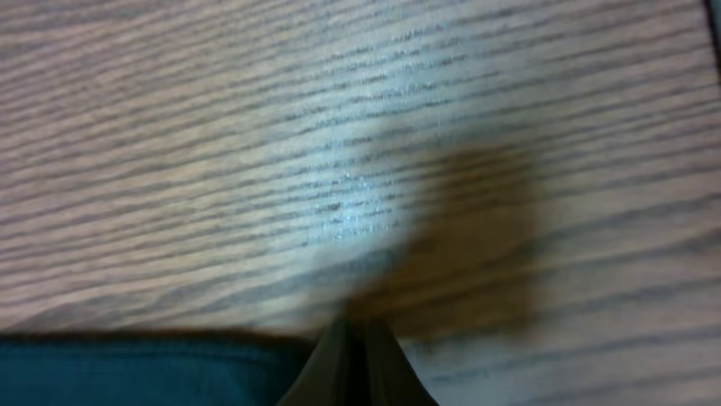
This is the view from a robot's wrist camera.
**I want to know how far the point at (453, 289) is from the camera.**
9.9 centimetres

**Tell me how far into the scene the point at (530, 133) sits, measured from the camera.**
9.2 centimetres

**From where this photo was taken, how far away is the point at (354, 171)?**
10.0 centimetres

